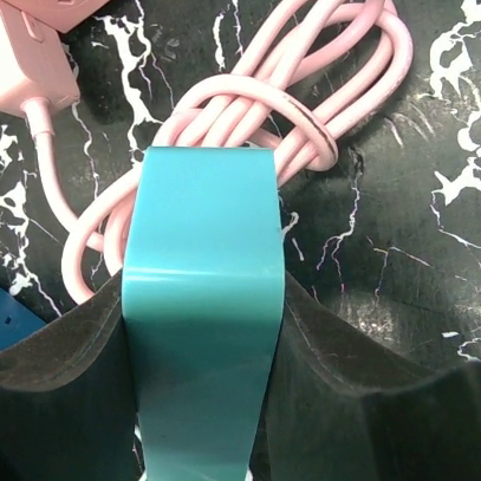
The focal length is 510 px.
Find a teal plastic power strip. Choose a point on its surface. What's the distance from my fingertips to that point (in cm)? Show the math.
Where the fingertips would meet: at (202, 268), depth ≈ 14.9 cm
Teal plastic power strip: at (202, 304), depth ≈ 10.1 cm
Ahead = object depth - fingertip depth = 10.1 - 14.9 = -4.8 cm
Right of the fingertips ≈ 0.1 cm
Down from the fingertips ≈ 0.1 cm
Straight-line distance = √(ahead² + right² + down²) = √((-4.8)² + 0.1² + 0.1²) = 4.8 cm
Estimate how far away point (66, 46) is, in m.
0.29
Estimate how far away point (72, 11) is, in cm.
25.7
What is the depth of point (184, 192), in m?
0.12
